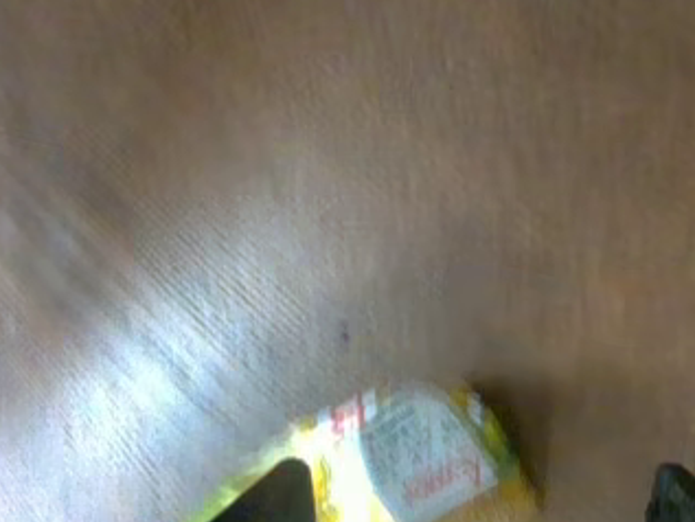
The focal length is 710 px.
Measured in 3D, the distance from the point at (441, 117) to the point at (426, 16) is 0.028 m.
Measured in 3D, the distance from the point at (40, 194) to the point at (437, 259) is 0.148 m.
Measured in 3D, the distance from the point at (145, 161) to the point at (327, 516) is 0.134 m.
Seen from the camera, the point at (145, 161) lies at a depth of 0.235 m.
The point at (441, 117) lies at roughly 0.181 m from the camera.
